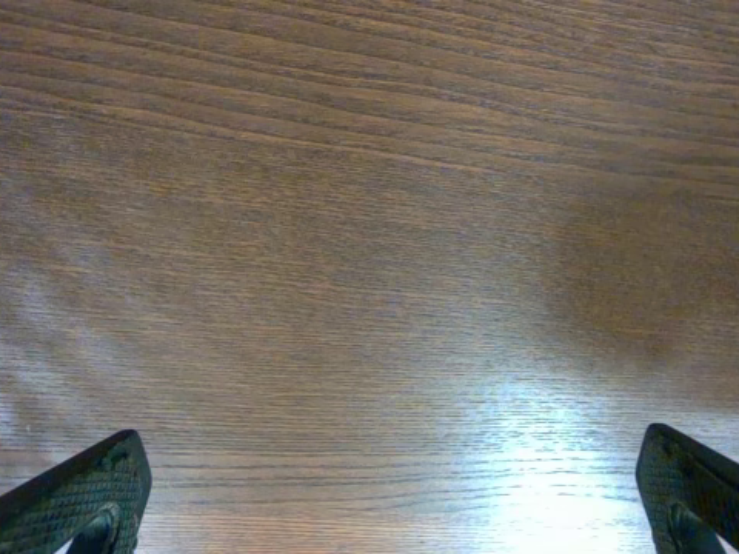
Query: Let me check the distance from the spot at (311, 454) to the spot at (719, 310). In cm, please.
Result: 19.6cm.
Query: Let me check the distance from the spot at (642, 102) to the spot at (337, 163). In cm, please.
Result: 11.7cm.
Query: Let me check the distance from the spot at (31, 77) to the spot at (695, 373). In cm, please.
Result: 29.3cm.
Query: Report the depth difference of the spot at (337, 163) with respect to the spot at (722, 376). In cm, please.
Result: -4.1cm.
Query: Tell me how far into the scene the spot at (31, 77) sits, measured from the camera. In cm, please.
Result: 17.2cm.
